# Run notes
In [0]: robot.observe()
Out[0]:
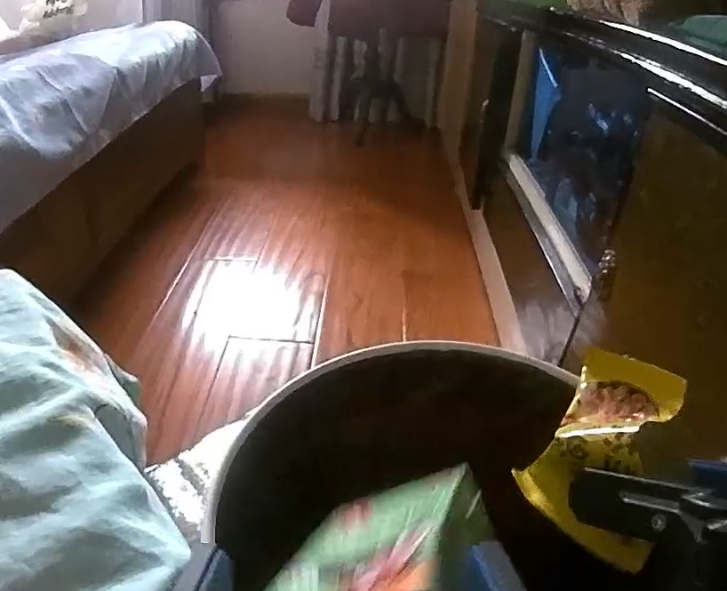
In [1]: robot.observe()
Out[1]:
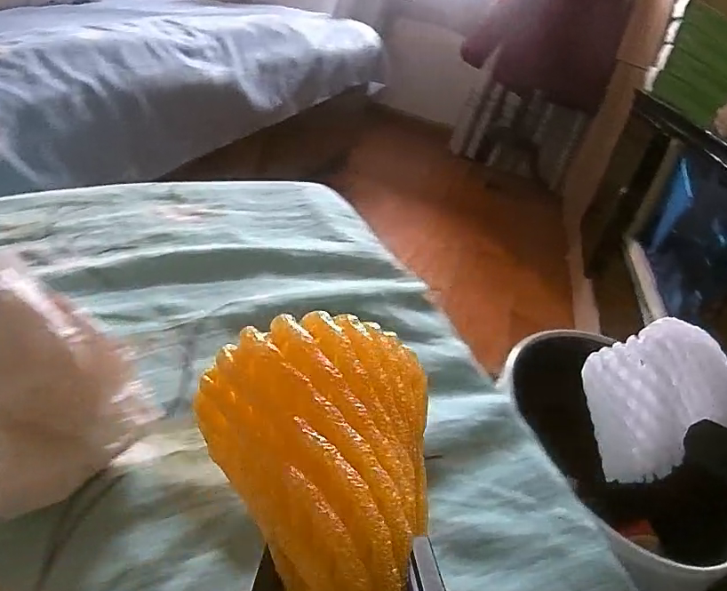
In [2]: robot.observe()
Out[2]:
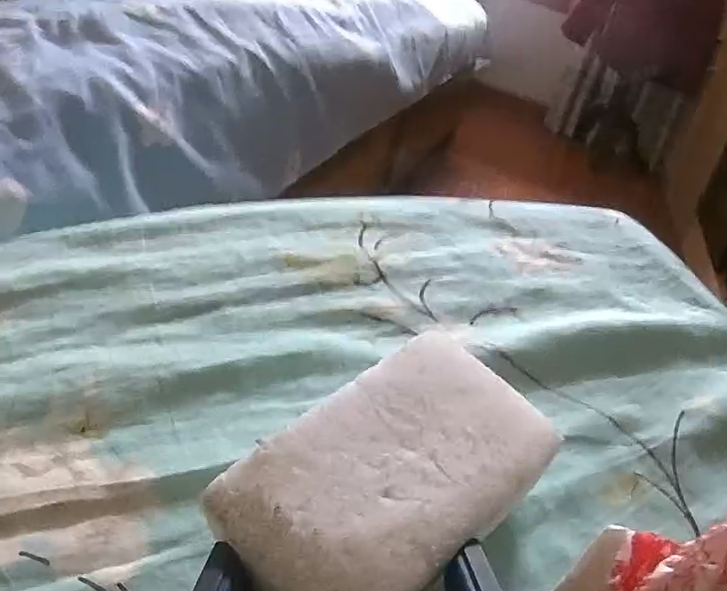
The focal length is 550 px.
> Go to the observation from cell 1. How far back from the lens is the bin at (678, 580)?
I'd say 8in.
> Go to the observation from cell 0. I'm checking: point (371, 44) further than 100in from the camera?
no
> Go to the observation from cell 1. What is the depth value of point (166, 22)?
That's 31in.
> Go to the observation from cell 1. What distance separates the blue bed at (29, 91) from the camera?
About 19in from the camera.
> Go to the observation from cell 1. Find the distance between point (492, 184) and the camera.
It's roughly 85in from the lens.
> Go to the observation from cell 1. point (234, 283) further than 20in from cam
no
